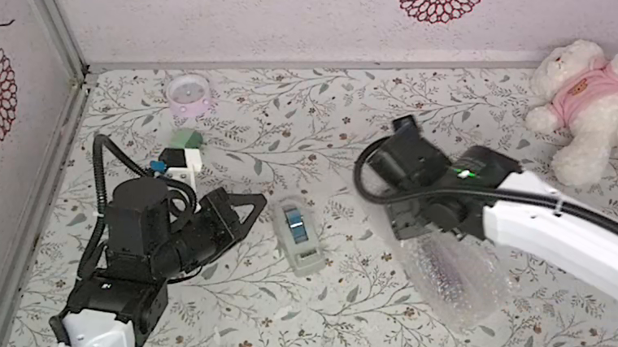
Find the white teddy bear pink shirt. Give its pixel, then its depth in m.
(587, 97), 1.070 m
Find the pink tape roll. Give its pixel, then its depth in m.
(192, 100), 1.151 m
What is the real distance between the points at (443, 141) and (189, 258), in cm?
57.9
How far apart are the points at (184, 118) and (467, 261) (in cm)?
58.3
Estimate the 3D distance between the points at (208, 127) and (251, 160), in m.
0.117
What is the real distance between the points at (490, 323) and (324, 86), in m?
0.547
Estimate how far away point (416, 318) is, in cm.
90.9
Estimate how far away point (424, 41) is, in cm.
125.0
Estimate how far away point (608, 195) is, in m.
1.045
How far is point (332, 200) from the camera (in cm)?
104.1
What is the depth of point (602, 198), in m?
1.044
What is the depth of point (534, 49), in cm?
125.8
